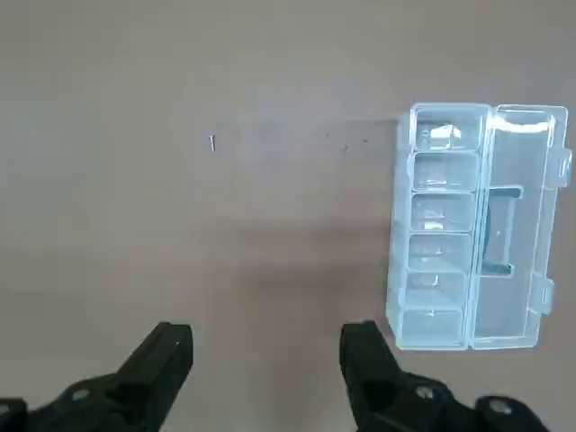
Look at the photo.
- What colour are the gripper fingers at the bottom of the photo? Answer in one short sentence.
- The gripper fingers are black.
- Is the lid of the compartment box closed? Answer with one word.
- No
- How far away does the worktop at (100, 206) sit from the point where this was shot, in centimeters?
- 58.4cm.
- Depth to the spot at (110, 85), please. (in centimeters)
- 55.7cm.
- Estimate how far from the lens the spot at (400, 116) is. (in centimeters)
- 55.8cm.
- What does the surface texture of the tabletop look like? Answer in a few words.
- Smooth, with soft blurry reflections
